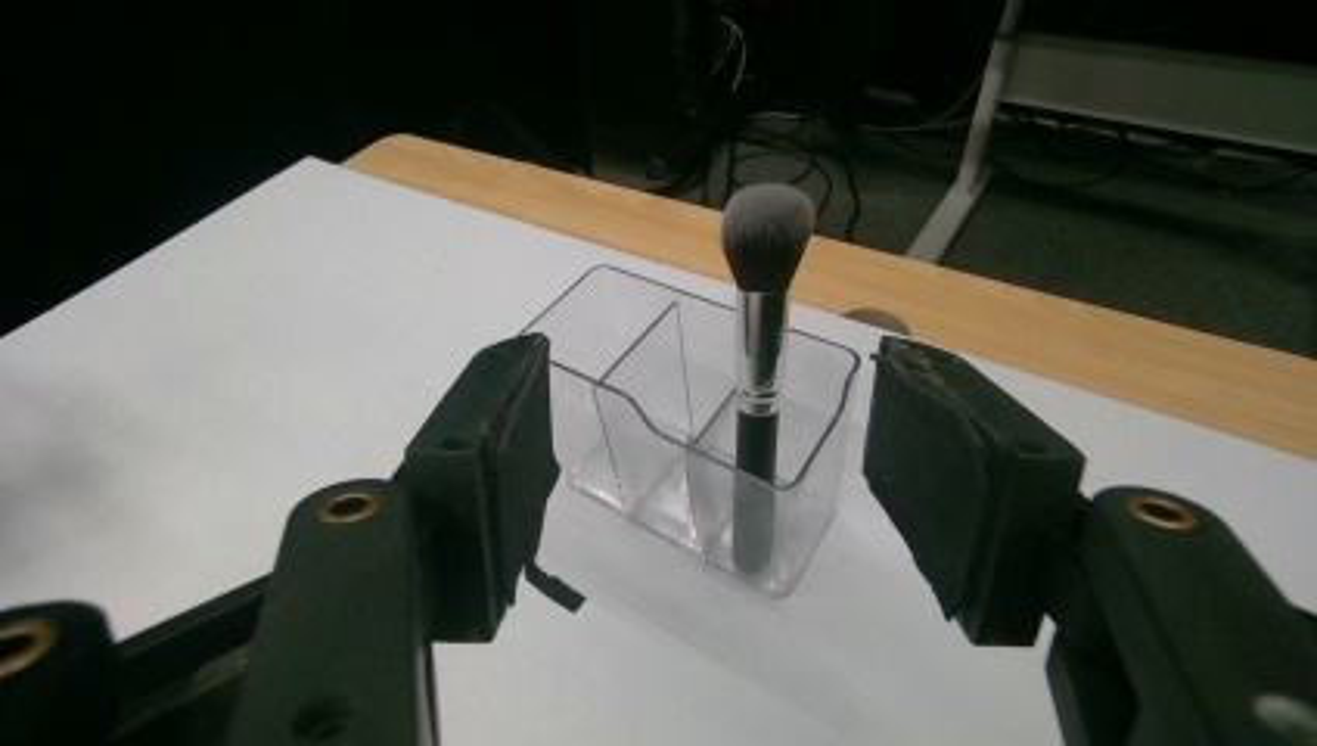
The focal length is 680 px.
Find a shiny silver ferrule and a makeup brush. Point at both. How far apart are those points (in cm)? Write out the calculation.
Shiny silver ferrule: pixel (762, 306), depth ≈ 24.7 cm
Makeup brush: pixel (771, 209), depth ≈ 23.4 cm
Difference across the image ≈ 3.2 cm
Depth difference = 24.7 - 23.4 = 1.3 cm
Distance = √(difference across the image² + depth difference²) = √(3.2² + 1.3²) = 3.5 cm
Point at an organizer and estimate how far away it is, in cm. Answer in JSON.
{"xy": [632, 442], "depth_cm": 27.3}
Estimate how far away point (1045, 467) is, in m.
0.07
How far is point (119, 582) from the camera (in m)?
0.34
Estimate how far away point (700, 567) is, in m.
0.31
